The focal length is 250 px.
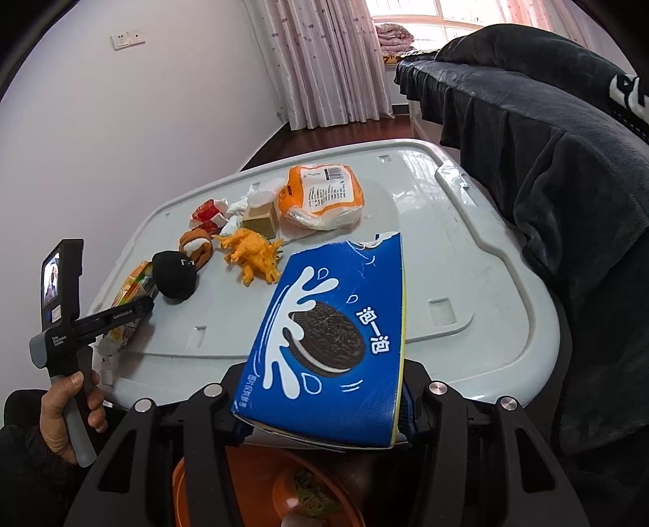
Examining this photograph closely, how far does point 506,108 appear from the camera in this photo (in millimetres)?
187

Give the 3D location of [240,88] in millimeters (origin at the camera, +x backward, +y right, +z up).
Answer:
(-1117, -531, 1175)

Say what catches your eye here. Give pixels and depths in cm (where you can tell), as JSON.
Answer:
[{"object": "blue cookie box", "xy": [337, 341], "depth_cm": 8.3}, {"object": "small cardboard cube", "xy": [262, 221], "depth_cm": 28.4}, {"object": "dark blanket", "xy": [568, 170]}, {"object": "orange toy dinosaur", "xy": [252, 256], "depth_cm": 24.4}, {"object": "orange bin", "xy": [268, 491]}, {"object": "white-and-orange packet", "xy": [325, 195], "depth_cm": 27.4}]

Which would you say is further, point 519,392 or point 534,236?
point 534,236

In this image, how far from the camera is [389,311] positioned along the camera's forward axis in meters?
0.087

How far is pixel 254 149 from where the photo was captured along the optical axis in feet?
4.466

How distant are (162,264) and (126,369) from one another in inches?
5.46

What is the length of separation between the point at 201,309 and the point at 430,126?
3.205 feet

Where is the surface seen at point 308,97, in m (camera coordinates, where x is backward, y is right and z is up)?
(-1.536, -0.145, 1.416)

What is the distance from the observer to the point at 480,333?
0.161 m

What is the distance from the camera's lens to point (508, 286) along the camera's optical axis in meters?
0.177

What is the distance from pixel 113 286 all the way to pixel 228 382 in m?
0.440

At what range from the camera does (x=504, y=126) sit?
20.2 cm

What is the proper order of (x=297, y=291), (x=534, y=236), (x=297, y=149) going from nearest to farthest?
(x=297, y=291), (x=534, y=236), (x=297, y=149)

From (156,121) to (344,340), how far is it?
1.053 metres

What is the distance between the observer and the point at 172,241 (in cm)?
36.9

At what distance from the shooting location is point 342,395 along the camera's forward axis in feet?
0.227

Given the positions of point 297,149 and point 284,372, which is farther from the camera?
point 297,149
